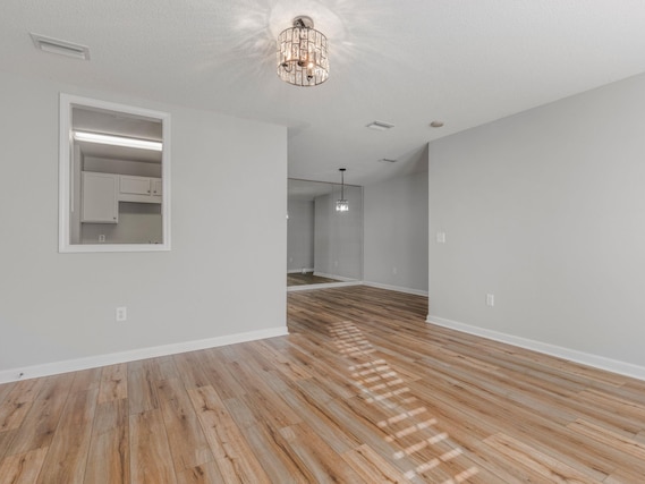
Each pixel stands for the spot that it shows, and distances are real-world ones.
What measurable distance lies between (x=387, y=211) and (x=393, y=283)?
162cm

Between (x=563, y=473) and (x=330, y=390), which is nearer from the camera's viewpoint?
(x=563, y=473)

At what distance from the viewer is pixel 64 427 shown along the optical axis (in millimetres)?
1930

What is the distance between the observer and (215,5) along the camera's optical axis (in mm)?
1840

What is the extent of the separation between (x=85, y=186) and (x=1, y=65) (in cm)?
204

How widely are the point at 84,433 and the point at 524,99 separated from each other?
426cm

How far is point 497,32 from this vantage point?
6.66 feet

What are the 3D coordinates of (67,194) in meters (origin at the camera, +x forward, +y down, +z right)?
(2.80, -0.41, -2.18)

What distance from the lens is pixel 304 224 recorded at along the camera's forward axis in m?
7.41

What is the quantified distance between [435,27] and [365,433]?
8.19 feet

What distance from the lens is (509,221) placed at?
345cm

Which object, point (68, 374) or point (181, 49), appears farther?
point (68, 374)

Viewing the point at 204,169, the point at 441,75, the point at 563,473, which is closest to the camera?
the point at 563,473

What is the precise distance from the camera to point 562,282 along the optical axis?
9.81 ft

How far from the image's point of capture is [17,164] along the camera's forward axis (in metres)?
2.65

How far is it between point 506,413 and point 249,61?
3033mm

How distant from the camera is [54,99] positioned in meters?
2.76

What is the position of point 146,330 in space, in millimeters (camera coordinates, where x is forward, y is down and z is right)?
(3088, 841, -1666)

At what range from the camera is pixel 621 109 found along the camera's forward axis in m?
2.63

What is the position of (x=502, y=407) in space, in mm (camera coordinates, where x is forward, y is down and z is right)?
(2092, 1100, 1200)

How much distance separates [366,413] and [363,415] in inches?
1.4

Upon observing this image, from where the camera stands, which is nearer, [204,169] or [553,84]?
[553,84]

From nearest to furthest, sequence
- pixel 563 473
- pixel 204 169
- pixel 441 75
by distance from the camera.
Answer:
pixel 563 473
pixel 441 75
pixel 204 169
